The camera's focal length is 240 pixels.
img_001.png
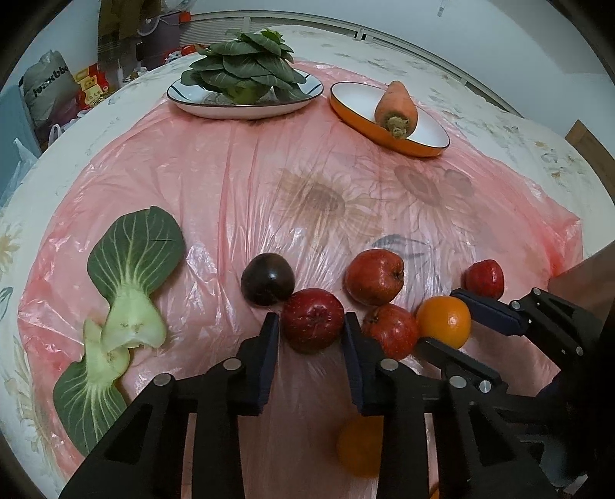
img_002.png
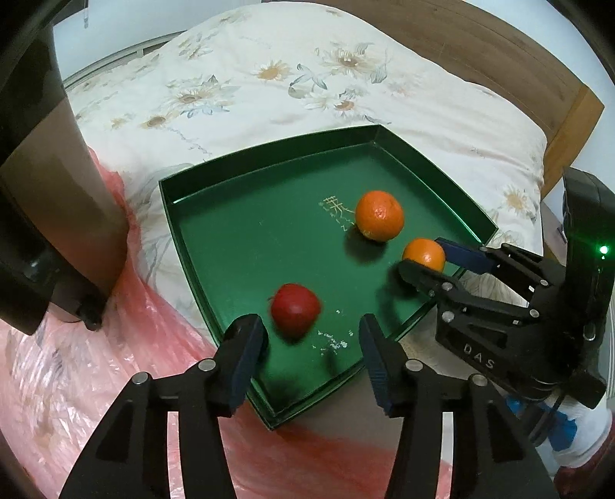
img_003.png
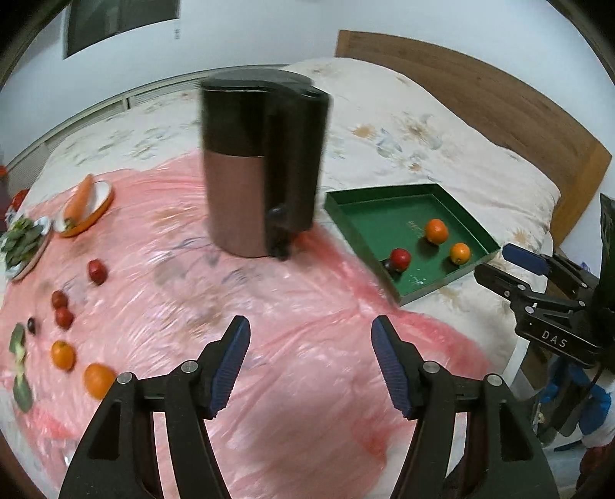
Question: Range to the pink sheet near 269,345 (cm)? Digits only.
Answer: 23.3

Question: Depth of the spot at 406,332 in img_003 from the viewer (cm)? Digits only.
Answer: 24.8

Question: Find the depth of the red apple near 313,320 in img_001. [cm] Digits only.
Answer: 10.3

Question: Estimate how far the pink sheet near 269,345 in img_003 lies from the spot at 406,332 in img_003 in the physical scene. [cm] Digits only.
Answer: 15.5

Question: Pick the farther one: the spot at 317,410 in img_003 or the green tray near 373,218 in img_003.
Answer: green tray near 373,218 in img_003

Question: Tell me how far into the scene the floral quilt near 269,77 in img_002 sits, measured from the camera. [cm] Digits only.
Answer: 39.0

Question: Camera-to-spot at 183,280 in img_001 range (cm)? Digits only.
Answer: 10.9

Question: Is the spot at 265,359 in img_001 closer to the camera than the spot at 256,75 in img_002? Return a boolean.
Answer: True

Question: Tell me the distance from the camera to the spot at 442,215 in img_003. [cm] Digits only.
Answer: 44.9

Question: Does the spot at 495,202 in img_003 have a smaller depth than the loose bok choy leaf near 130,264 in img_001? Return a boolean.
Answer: False

